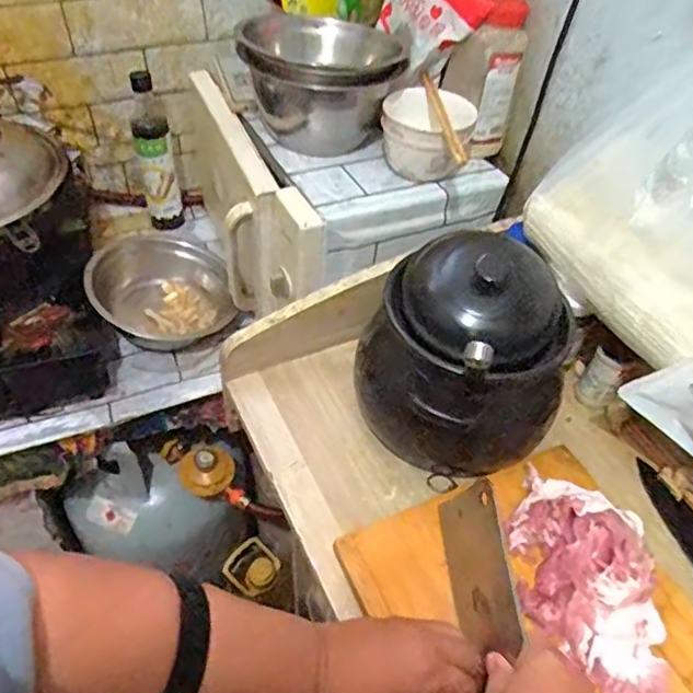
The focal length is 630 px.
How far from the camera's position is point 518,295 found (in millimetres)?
548

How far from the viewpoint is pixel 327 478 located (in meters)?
0.616

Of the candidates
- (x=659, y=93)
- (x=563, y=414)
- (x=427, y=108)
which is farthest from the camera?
(x=427, y=108)

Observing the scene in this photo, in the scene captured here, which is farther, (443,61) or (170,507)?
(170,507)

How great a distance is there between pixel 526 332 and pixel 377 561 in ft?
0.764

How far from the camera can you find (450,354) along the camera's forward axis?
0.545m

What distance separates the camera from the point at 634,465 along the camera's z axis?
651mm

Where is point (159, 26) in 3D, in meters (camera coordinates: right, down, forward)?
(-0.276, -0.471, 0.933)

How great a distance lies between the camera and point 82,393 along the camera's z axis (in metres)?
0.846

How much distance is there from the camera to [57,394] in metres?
0.833

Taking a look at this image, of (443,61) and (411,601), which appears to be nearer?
(411,601)

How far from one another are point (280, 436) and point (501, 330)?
0.801 ft

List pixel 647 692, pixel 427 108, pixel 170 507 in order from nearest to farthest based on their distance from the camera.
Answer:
pixel 647 692 → pixel 427 108 → pixel 170 507

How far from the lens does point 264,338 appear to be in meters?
0.657

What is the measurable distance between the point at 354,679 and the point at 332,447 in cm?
25.4

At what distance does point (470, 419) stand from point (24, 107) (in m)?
0.811

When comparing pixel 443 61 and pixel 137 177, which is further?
pixel 137 177

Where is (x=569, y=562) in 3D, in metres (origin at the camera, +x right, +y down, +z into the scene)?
(0.186, 0.179, 0.525)

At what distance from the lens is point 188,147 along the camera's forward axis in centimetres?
107.8

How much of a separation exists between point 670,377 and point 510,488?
175 mm

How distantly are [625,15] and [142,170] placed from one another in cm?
76.4

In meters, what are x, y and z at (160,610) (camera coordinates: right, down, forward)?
(-0.112, 0.159, 0.383)

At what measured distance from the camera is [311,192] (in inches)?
29.74
